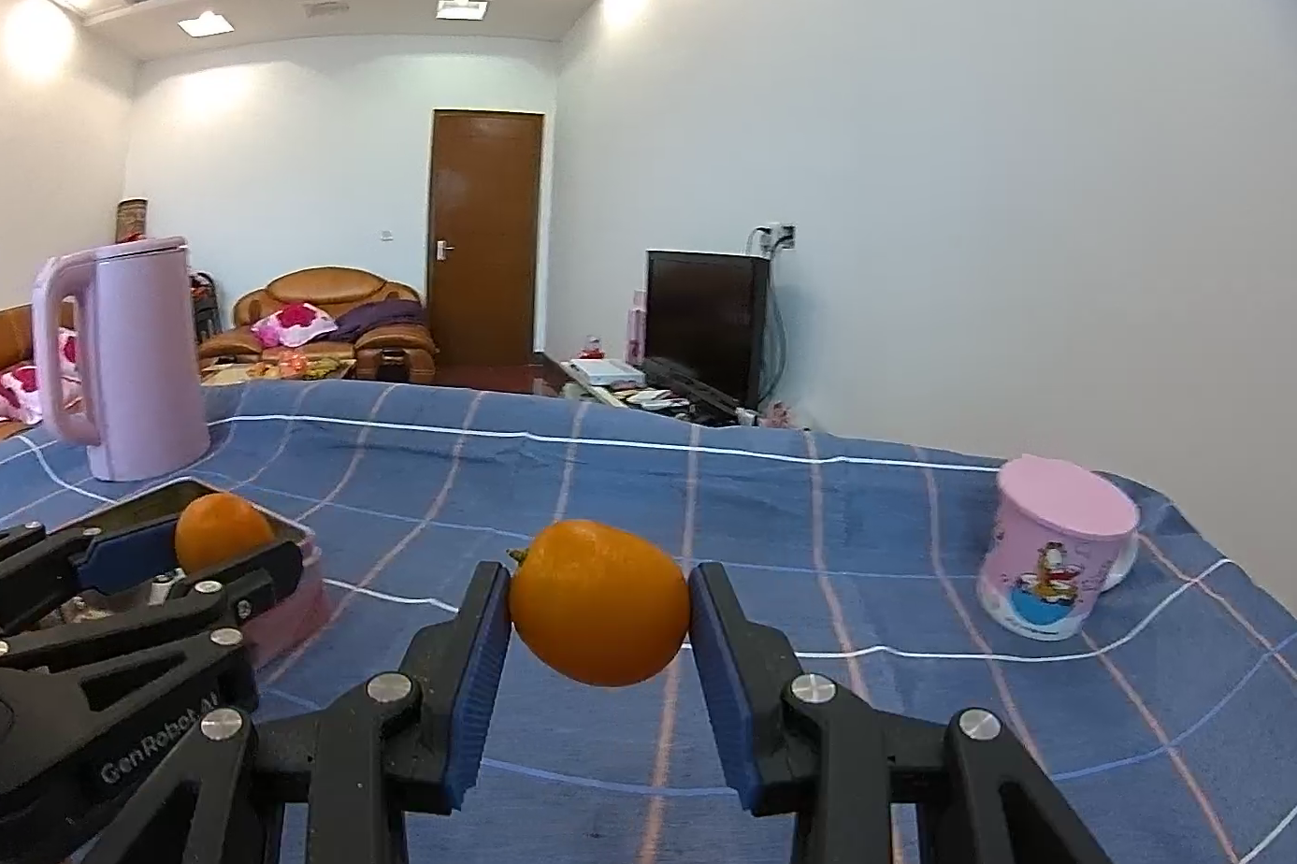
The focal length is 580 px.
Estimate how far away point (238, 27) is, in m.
2.882
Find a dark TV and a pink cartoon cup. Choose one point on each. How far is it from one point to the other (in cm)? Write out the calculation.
Dark TV: at (705, 301), depth: about 182.1 cm
Pink cartoon cup: at (1063, 525), depth: about 23.1 cm
Offset across the image: about 47.8 cm
Depth offset = 182.1 - 23.1 = 159.0 cm
Distance = sqrt(offset across the image^2 + depth offset^2) = sqrt(47.8^2 + 159.0^2) = 166.0 cm
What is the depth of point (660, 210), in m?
2.462
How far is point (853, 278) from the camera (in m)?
1.371
